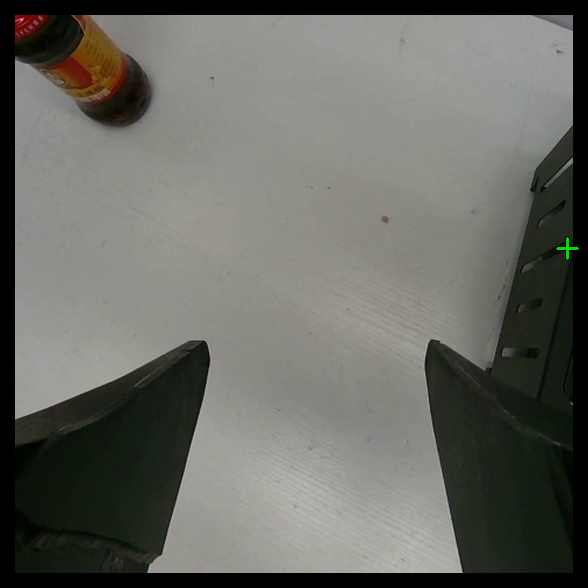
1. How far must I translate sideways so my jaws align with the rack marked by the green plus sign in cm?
13.3 centimetres to the right
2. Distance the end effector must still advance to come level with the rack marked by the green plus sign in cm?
9.8 centimetres
